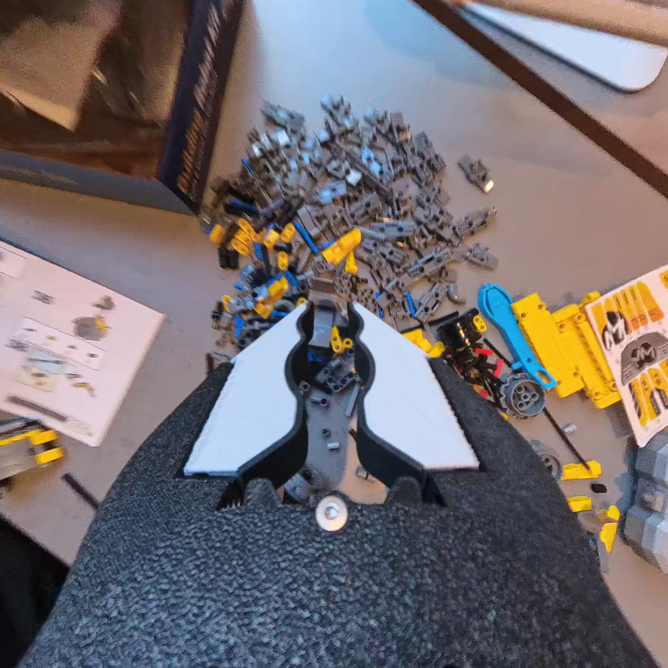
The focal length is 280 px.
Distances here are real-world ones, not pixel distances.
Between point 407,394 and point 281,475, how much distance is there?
0.041 m

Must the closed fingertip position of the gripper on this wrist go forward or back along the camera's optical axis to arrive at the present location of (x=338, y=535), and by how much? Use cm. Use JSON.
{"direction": "back", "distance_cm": 10.2}

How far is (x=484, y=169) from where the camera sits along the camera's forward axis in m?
0.252

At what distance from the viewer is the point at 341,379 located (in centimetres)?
24.1

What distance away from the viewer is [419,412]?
0.253 ft

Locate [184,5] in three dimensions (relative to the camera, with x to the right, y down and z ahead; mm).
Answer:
(-103, -227, 194)

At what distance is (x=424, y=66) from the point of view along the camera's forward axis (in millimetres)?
259

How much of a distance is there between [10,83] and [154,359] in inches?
7.41

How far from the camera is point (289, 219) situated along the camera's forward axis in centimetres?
24.7

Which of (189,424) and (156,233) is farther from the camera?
(156,233)

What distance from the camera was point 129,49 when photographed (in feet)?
0.602

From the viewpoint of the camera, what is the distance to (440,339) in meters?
0.247

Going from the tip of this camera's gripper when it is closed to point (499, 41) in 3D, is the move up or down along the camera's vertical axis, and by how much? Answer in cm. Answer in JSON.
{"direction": "up", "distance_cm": 25.9}

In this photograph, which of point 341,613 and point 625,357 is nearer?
point 341,613

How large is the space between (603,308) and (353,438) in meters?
0.242

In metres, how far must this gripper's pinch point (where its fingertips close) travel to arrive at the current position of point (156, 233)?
0.197

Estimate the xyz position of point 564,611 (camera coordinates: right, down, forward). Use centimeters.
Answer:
(3.4, 4.0, 4.1)

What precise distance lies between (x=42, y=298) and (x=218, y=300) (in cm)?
14.3

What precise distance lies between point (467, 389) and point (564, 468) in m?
0.251

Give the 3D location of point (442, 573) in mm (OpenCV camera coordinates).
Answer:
(17, 38, 44)

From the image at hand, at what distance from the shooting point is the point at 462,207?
0.842 feet

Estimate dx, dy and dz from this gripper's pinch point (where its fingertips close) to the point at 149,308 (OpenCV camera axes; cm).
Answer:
(-16.1, -0.8, 9.2)

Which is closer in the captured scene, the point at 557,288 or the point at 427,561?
the point at 427,561

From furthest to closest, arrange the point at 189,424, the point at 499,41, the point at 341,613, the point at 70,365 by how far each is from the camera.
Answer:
the point at 499,41
the point at 70,365
the point at 189,424
the point at 341,613

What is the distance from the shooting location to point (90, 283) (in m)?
0.242

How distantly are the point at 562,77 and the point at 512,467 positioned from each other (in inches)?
14.89

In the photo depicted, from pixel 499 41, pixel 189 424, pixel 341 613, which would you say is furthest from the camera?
pixel 499 41
